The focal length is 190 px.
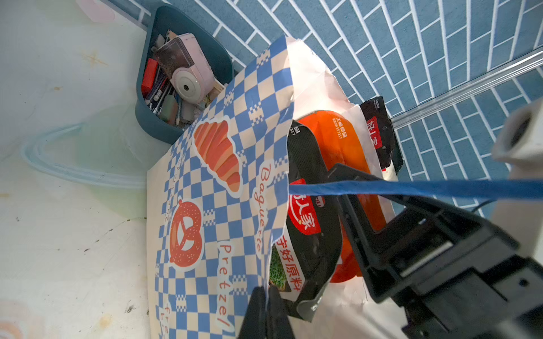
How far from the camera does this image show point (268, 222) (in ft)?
0.326

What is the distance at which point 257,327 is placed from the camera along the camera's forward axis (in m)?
0.068

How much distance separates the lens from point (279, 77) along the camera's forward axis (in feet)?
0.376

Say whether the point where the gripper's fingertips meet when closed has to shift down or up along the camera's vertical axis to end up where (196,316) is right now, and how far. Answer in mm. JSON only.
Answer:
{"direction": "down", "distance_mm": 47}

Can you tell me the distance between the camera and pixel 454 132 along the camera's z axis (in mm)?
606

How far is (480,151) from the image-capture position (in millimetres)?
559

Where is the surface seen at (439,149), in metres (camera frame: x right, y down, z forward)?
(0.571, -0.097, 0.625)

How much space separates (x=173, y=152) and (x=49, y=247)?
0.547 feet

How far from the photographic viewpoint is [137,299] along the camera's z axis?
24.8cm

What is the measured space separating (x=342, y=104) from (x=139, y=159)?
296mm

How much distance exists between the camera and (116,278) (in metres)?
0.240

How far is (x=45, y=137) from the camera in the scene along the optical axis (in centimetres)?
23.2

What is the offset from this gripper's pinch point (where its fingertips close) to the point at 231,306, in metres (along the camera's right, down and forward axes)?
(-0.021, 0.023, 0.024)

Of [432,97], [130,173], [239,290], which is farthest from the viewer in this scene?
[432,97]

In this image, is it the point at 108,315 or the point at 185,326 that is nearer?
the point at 185,326

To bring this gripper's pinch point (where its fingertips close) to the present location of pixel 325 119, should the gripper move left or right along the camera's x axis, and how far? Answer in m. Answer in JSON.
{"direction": "right", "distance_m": 0.062}

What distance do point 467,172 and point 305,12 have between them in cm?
63.0

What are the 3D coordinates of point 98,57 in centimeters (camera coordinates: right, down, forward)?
(-26.1, -18.1, 29.7)

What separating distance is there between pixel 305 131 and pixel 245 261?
133 millimetres

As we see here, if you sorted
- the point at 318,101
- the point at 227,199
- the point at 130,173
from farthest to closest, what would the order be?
the point at 130,173
the point at 318,101
the point at 227,199

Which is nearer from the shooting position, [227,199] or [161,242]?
[227,199]

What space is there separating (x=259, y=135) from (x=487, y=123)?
80.0 centimetres

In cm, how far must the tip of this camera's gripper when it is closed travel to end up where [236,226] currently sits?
4.3

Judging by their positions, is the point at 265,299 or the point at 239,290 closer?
the point at 265,299

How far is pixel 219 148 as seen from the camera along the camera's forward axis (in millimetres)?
146

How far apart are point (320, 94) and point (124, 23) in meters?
0.396

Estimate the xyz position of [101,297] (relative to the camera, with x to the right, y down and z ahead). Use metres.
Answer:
(-0.196, 0.130, 0.226)
